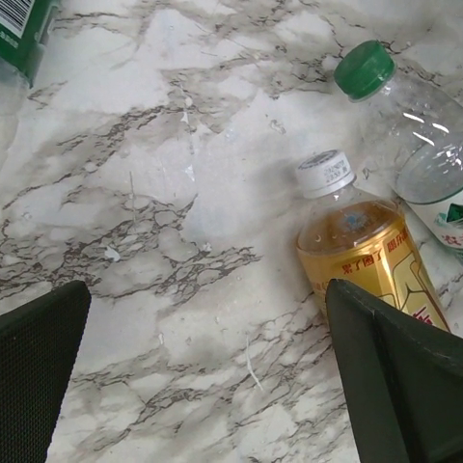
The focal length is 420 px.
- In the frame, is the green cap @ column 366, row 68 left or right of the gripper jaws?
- right
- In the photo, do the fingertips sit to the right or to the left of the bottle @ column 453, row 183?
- left
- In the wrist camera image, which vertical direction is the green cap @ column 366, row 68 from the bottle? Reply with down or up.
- up
